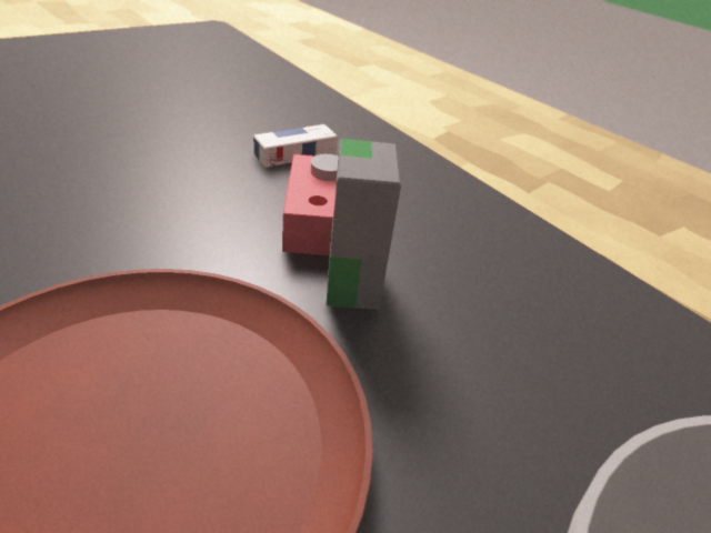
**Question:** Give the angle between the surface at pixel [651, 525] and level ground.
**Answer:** ~57°

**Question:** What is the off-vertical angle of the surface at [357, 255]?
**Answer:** ~0°

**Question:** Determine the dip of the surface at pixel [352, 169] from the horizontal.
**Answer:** ~0°

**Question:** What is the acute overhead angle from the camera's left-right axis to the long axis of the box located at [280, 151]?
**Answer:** ~30°

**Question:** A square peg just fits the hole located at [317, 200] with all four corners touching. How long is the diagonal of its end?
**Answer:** ~1 cm

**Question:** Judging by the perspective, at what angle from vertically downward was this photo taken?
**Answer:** ~51°

